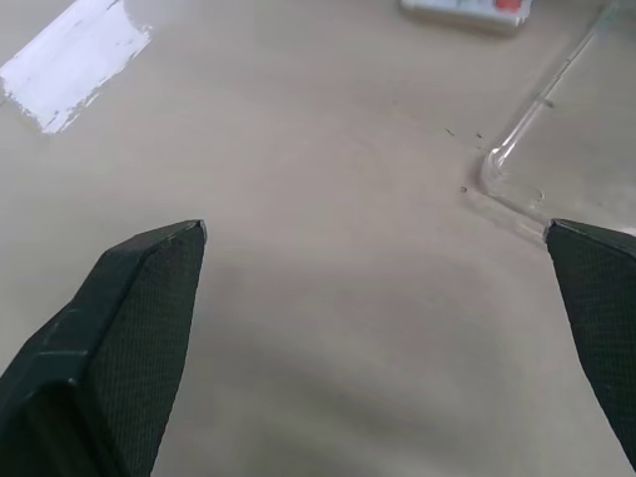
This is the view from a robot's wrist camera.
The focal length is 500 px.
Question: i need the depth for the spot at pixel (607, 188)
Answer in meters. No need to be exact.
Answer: 0.15 m

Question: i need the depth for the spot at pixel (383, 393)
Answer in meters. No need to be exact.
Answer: 0.13 m

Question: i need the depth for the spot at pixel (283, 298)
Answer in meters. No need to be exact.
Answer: 0.14 m

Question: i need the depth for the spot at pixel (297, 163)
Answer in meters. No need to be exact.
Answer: 0.17 m

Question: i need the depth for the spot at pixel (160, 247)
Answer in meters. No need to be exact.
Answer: 0.08 m

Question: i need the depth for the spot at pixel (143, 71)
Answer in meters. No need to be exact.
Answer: 0.21 m

